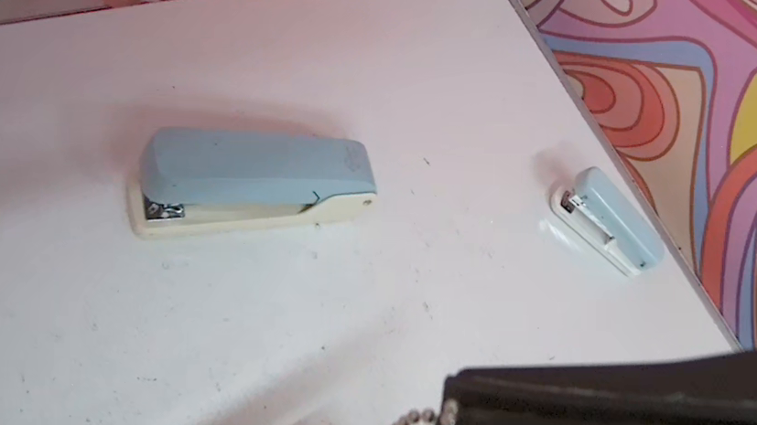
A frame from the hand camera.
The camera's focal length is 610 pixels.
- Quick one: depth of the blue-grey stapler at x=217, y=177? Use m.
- Its depth is about 0.348 meters.
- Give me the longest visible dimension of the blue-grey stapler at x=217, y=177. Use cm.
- 14.2 centimeters end to end.
